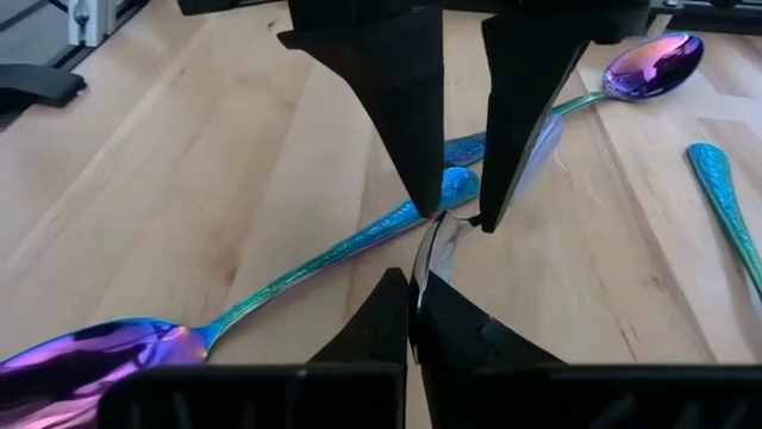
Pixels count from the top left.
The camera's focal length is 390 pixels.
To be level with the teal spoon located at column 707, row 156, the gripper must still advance 4.5 in.
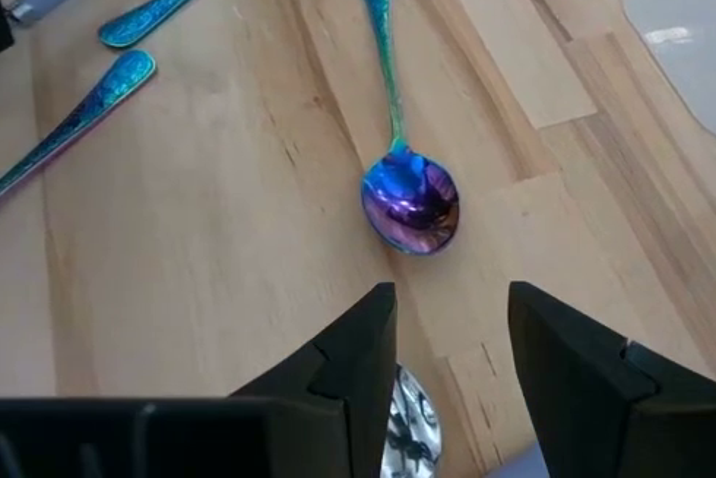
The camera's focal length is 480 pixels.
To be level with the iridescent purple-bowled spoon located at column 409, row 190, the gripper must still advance 3.7 in.
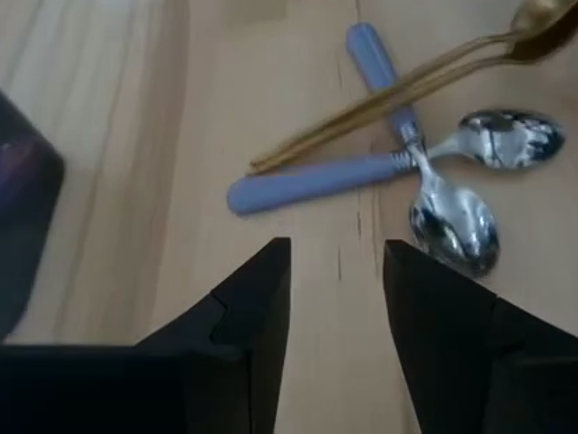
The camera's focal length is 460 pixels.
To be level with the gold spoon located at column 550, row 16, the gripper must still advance 4.8 in.
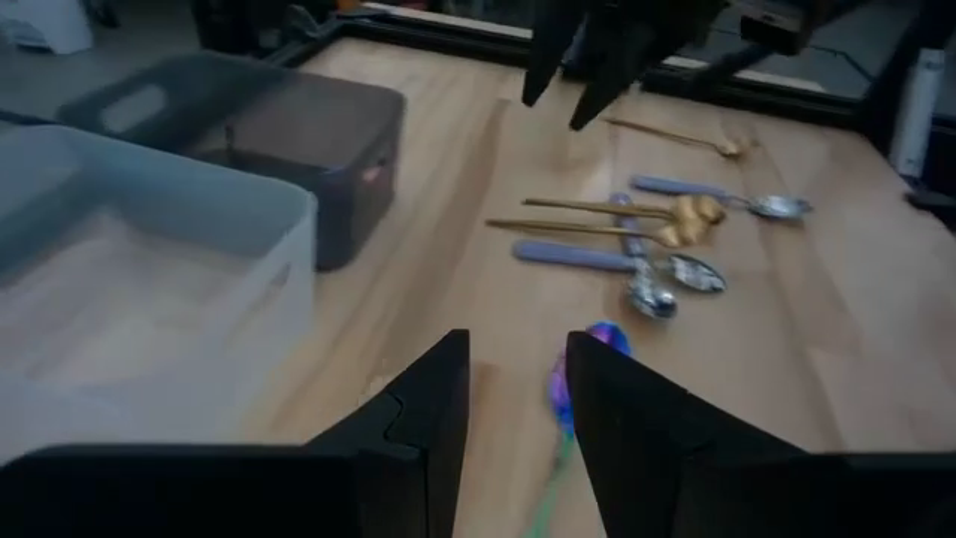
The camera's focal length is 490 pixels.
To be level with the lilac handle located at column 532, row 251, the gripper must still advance 10.1 in.
